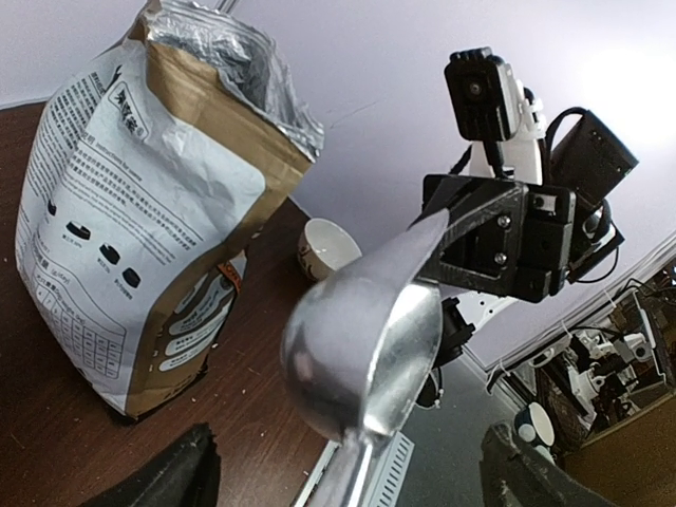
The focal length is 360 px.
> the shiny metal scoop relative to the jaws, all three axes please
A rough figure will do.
0 centimeters to the right, 4 centimeters up, 0 centimeters forward
